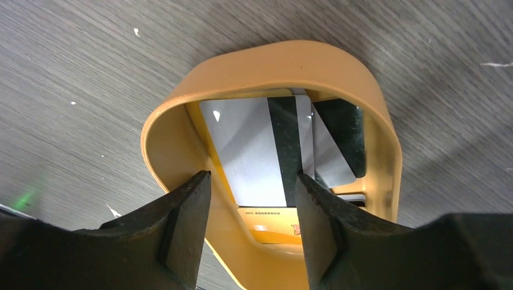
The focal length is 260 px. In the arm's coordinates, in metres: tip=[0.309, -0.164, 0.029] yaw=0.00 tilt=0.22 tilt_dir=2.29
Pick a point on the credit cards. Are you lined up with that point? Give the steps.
Credit cards: at (260, 151)
Spot straight below the gripper: (253, 172)
Gap right in the image ~ 0.004 m
Gap up in the image ~ 0.018 m
Image right, in the arm's axes = (cos(yaw), sin(yaw)) = (cos(0.00), sin(0.00)) = (1.000, 0.000)
Image up, in the arm's axes = (-sin(yaw), cos(yaw)) = (0.000, 1.000)
Move = gap right * image right + gap up * image up = 0.004 * (1.000, 0.000) + 0.018 * (0.000, 1.000) = (0.004, 0.018) m
Target = tip + move = (0.309, -0.164) + (0.004, 0.018) = (0.313, -0.146) m
Distance to move = sqrt(0.004**2 + 0.018**2) = 0.018 m
Lined up (within 0.02 m)? 0.018 < 0.02, so yes
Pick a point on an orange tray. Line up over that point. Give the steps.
Orange tray: at (272, 57)
Spot straight below the gripper: (253, 172)
Gap right in the image ~ 0.009 m
Gap up in the image ~ 0.074 m
Image right, in the arm's axes = (cos(yaw), sin(yaw)) = (cos(0.00), sin(0.00)) = (1.000, 0.000)
Image up, in the arm's axes = (-sin(yaw), cos(yaw)) = (0.000, 1.000)
Move = gap right * image right + gap up * image up = 0.009 * (1.000, 0.000) + 0.074 * (0.000, 1.000) = (0.009, 0.074) m
Target = tip + move = (0.309, -0.164) + (0.009, 0.074) = (0.318, -0.090) m
Distance to move = sqrt(0.009**2 + 0.074**2) = 0.075 m
Lined up to begin with (within 0.02 m)? 0.075 >= 0.02, so no
